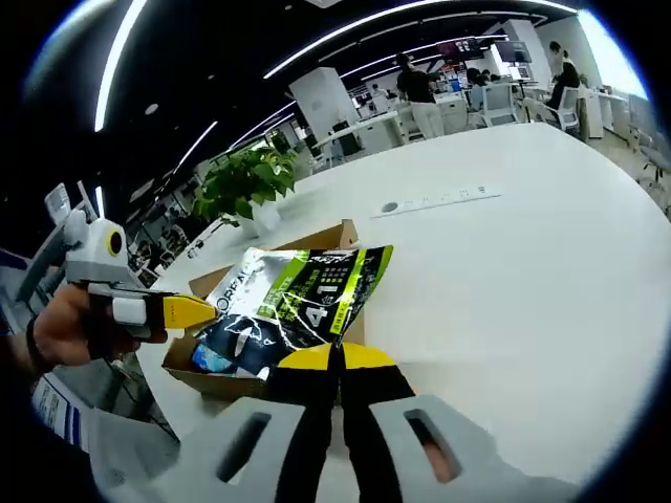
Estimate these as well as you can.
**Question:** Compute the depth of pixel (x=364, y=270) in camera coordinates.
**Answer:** 15 cm

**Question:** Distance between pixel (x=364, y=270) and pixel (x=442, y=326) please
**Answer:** 13 cm

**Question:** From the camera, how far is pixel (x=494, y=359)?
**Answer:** 15 cm

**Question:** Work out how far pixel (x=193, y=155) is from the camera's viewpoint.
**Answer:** 494 cm

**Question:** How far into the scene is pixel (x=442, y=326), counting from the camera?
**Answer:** 21 cm

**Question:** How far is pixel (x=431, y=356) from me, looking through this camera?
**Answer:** 19 cm

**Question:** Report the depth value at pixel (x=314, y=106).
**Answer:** 472 cm

